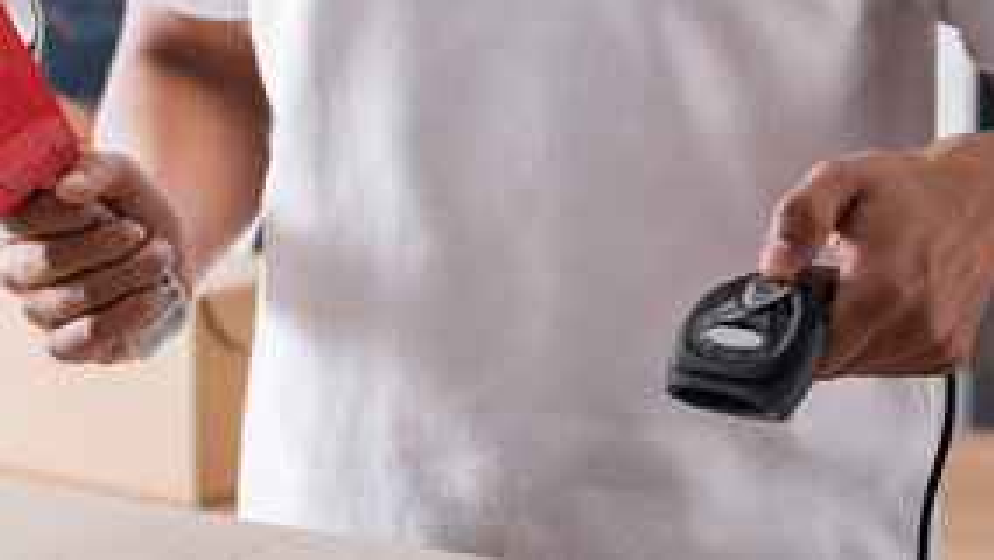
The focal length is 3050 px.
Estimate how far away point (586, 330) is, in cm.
183.8
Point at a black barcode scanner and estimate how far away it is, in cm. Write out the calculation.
Position in the image: (750, 348)
Edges: (680, 400), (831, 285)
Apparent span = sqrt((831 - 680)^2 + (400 - 285)^2) = 190 px
Physical span ≈ 9.4 cm
Distance = focal length * physical span / apparent span = 3050 * 9.4 / 190 = 150.9 cm
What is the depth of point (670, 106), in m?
1.804
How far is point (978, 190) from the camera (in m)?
1.573
